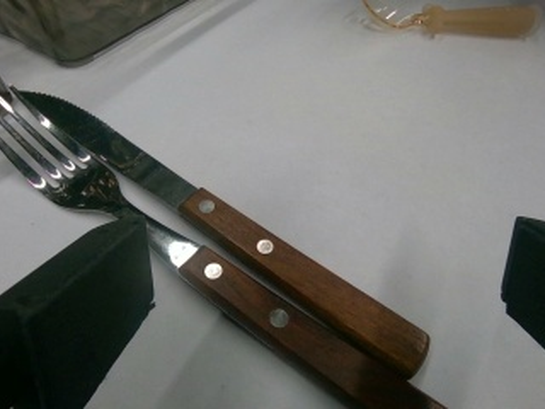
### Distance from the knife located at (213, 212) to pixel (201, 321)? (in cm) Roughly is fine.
4

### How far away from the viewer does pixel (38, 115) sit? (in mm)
156

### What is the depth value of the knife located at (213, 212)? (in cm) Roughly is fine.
14

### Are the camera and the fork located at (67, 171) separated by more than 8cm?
Yes.

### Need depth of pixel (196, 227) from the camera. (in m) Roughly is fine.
0.14

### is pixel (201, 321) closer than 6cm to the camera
No.

